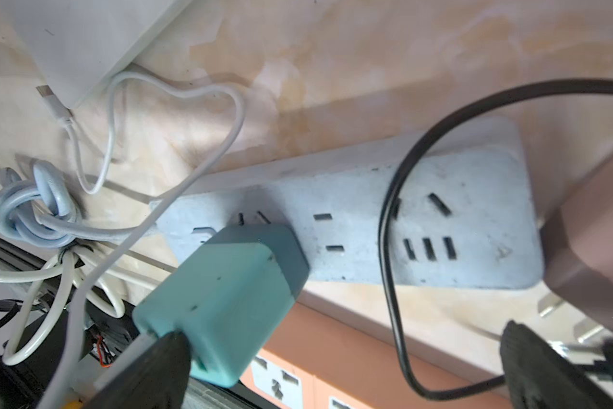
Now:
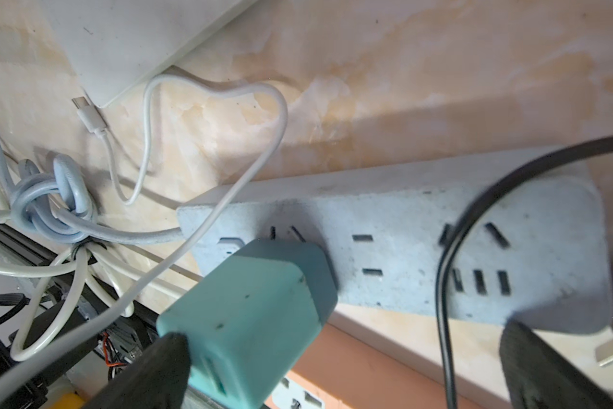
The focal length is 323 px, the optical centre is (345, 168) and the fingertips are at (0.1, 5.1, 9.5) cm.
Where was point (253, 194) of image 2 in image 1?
[220, 184]
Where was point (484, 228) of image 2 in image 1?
[428, 198]
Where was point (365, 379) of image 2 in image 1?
[338, 355]
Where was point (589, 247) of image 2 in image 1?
[518, 209]
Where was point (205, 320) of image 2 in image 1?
[180, 304]
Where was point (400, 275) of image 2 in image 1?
[359, 249]
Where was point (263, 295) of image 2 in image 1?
[234, 275]
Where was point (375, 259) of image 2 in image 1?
[335, 236]
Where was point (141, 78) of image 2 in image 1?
[104, 75]
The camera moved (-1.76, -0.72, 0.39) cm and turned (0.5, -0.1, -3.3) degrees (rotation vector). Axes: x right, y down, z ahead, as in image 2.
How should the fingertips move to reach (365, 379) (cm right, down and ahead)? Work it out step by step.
Same point in image 1: (338, 355)
Lens distortion: small
Corrected for the turn = (338, 355) rotated by (-0.5, 0.1, 3.3) degrees = (328, 358)
Shift in x = 328 - 365 = -37 px
Pixels from centre = 328 - 345 = -17 px
Depth = (focal length · move right - pixels from centre · move ahead) / shift = (323 · (-1.76) - (-17) · 0.39) / (-37) = (-568.48 - (-6.63)) / (-37) = -561.85 / (-37) = 15.2 cm
Right of the camera ≈ 0.9 cm
Down from the camera ≈ 9.3 cm
From the fingertips = (right, down, depth) - fingertips = (0.9, 9.3, 15.2) - (0.1, 5.1, 9.5) = (0.8, 4.2, 5.7) cm
If I closed now, would that point be between the fingertips? no
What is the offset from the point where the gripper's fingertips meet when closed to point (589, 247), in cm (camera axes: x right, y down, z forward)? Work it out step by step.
Same point in image 1: (518, 209)
Lens distortion: small
Corrected for the turn = (518, 209) rotated by (-0.5, 0.1, 3.3) degrees = (516, 222)
Shift in x = 516 - 589 = -73 px
Pixels from centre = 516 - 345 = 171 px
Depth = (focal length · move right - pixels from centre · move ahead) / shift = (323 · (-1.76) - 171 · 0.39) / (-73) = (-568.48 - 66.69) / (-73) = -635.17 / (-73) = 8.7 cm
Right of the camera = (x - centre x) · depth / focal length = (589 - 345) · 8.7 / 323 = 6.6 cm
Down from the camera = (y - centre y) · depth / focal length = (247 - 168) · 8.7 / 323 = 2.1 cm
From the fingertips = (right, down, depth) - fingertips = (6.6, 2.1, 8.7) - (0.1, 5.1, 9.5) = (6.5, -3.0, -0.8) cm
If I closed now, would that point be between the fingertips? no
